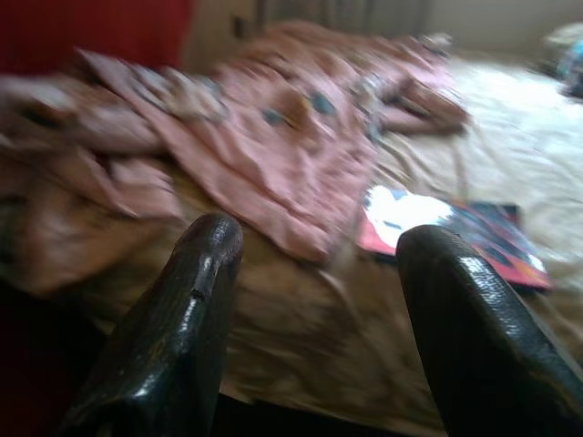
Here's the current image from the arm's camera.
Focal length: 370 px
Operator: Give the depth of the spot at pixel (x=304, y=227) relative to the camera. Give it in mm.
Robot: About 448 mm
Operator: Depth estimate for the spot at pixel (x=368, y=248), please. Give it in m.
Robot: About 0.434 m
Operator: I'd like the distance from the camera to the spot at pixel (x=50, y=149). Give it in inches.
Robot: About 17.2 in
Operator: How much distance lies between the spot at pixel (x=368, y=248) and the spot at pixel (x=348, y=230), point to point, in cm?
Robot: About 4.1 cm
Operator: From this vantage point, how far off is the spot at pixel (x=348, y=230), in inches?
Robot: About 18.3 in
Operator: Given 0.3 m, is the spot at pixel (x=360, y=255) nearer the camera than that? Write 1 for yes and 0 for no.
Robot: 0
